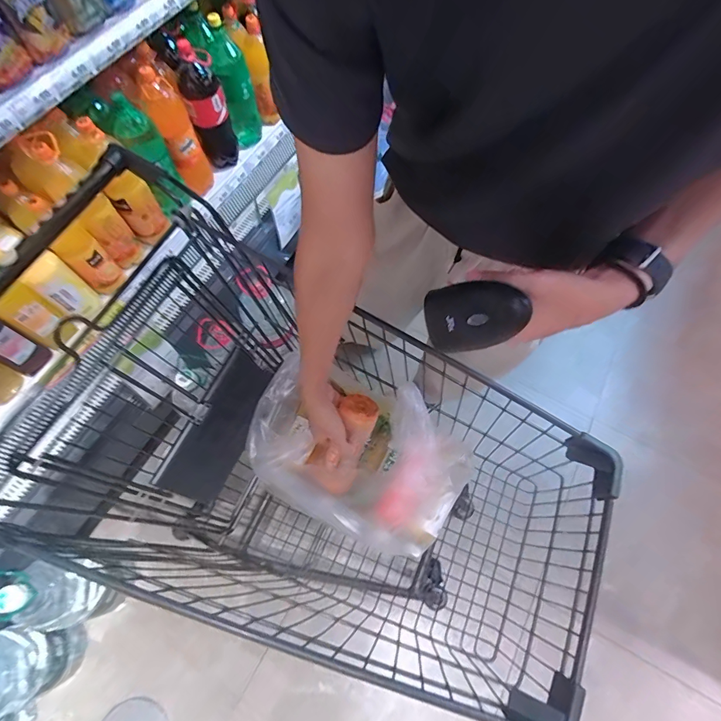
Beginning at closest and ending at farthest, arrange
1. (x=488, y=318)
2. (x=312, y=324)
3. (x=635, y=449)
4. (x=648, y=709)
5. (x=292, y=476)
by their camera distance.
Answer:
(x=488, y=318) < (x=312, y=324) < (x=292, y=476) < (x=648, y=709) < (x=635, y=449)

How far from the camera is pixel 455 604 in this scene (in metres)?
0.727

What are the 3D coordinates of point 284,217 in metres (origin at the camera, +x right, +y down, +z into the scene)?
(-0.230, -0.434, 1.206)

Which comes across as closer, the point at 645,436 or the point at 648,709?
the point at 648,709

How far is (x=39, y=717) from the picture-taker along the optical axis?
95.0 cm

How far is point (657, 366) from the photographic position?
1.478 metres

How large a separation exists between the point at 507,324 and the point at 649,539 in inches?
50.26

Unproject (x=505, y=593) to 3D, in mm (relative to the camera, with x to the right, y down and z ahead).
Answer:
(259, 415, 707)

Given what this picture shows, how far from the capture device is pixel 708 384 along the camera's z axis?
141.2cm

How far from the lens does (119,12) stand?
31.27 inches

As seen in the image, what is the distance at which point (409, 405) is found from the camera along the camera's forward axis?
64.8 cm

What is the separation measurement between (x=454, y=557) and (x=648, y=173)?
695 mm

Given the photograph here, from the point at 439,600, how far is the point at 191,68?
128.1 cm

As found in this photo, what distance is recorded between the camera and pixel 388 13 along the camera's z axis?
0.228 m

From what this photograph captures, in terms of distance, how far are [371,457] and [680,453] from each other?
117.6 cm

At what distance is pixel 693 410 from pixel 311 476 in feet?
4.666

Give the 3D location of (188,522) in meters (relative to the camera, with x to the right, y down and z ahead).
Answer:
(-0.317, 0.299, 0.732)

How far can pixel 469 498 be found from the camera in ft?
2.648

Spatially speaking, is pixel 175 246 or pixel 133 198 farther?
pixel 175 246

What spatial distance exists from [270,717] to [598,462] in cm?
104.0

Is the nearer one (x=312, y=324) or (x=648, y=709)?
(x=312, y=324)

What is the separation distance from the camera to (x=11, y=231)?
2.773ft

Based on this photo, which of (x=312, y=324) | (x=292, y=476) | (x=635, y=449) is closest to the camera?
(x=312, y=324)
